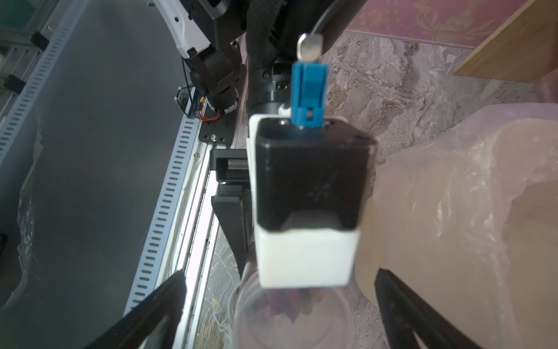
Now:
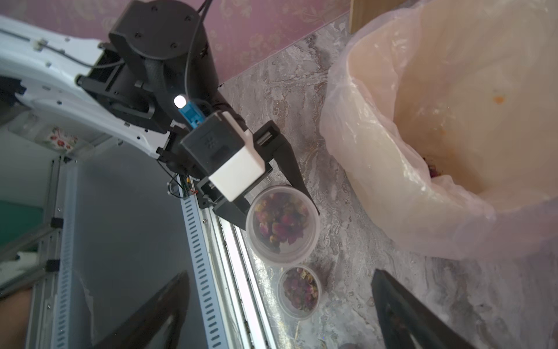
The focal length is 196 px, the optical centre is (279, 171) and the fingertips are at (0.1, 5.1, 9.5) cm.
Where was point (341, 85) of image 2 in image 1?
[465, 157]
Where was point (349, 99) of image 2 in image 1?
[470, 187]
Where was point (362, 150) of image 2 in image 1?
[436, 250]
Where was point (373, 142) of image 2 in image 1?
[467, 264]
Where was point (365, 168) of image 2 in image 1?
[420, 267]
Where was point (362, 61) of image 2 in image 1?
[509, 146]
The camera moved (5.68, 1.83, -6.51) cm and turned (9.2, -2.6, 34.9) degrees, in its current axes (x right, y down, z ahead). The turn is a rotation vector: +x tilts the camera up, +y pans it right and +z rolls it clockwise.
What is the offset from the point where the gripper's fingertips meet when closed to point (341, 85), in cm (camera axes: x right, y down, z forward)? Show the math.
Same point in image 1: (465, 157)
Lens distortion: small
Corrected for the turn = (465, 157) rotated by (-9.2, 2.6, -34.9) degrees = (441, 80)
Parallax in x = 441 - 341 = 100 px
Pixels from centre = 441 - 279 = 162 px
Depth = (focal length * move right - pixels from centre * move ahead) / parallax = (196 * 5.68 - 162 * (-6.51)) / 100 = (1113.28 - (-1054.62)) / 100 = 2167.9 / 100 = 21.7 cm
Right of the camera ~ 6.9 cm
Down from the camera ~ -8.8 cm
From the fingertips = (right, down, depth) - fingertips = (6.9, -8.8, 21.7) - (0.1, 5.1, 9.5) = (6.8, -13.9, 12.2) cm
Would the fingertips close on that exact spot? no
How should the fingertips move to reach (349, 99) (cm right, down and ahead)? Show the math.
Same point in image 1: (470, 187)
Lens distortion: small
Corrected for the turn = (470, 187) rotated by (-9.2, 2.6, -34.9) degrees = (466, 100)
Parallax in x = 466 - 349 = 117 px
Pixels from centre = 466 - 279 = 187 px
Depth = (focal length * move right - pixels from centre * move ahead) / parallax = (196 * 5.68 - 187 * (-6.51)) / 117 = (1113.28 - (-1217.37)) / 117 = 2330.65 / 117 = 19.9 cm
Right of the camera ~ 7.1 cm
Down from the camera ~ -6.8 cm
From the fingertips = (right, down, depth) - fingertips = (7.1, -6.8, 19.9) - (0.1, 5.1, 9.5) = (7.0, -11.9, 10.4) cm
Would the fingertips close on that exact spot? no
